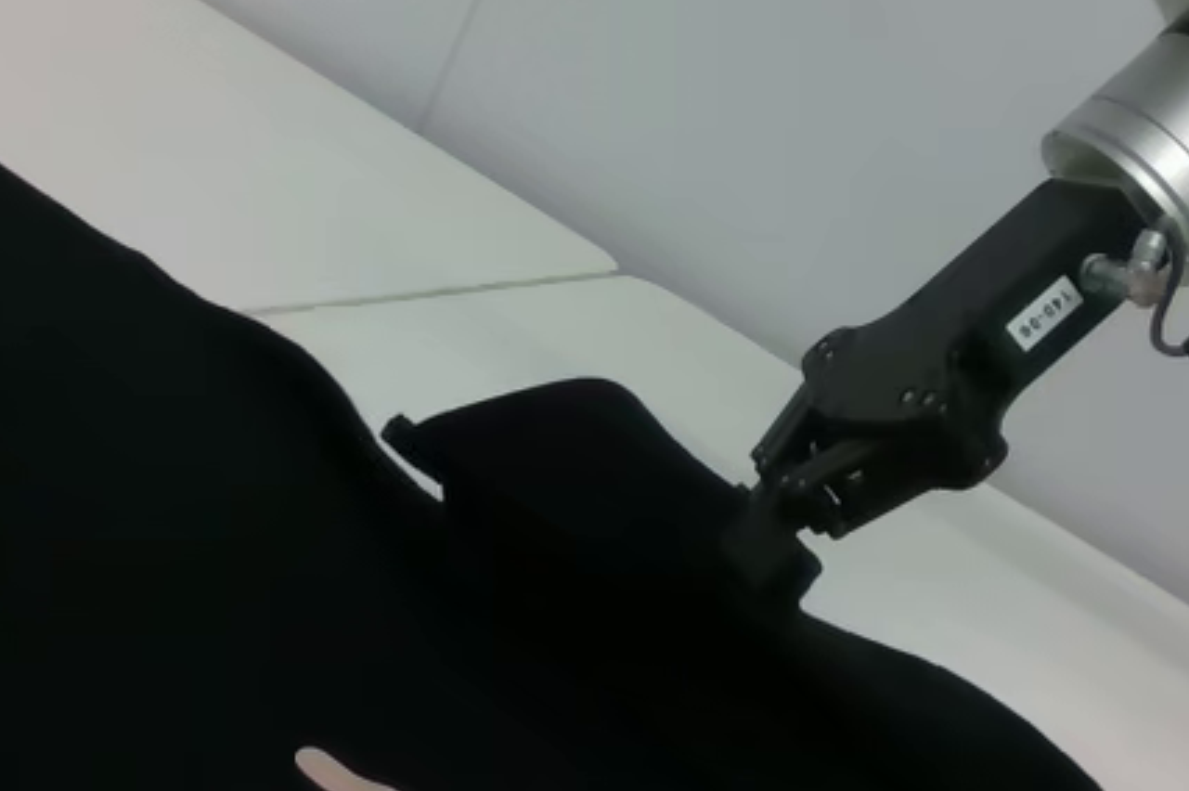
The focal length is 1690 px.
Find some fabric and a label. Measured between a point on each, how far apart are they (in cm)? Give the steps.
Fabric: pixel (84, 616), depth ~ 42.5 cm
Label: pixel (1062, 302), depth ~ 48.1 cm
Gap across the image ~ 27.1 cm
Depth gap = 48.1 - 42.5 = 5.6 cm
Total distance = sqrt(gap across the image**2 + depth gap**2) = sqrt(27.1**2 + 5.6**2) = 27.7 cm
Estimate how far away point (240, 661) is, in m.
0.436
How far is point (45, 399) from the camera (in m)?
0.515
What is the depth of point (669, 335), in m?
0.878
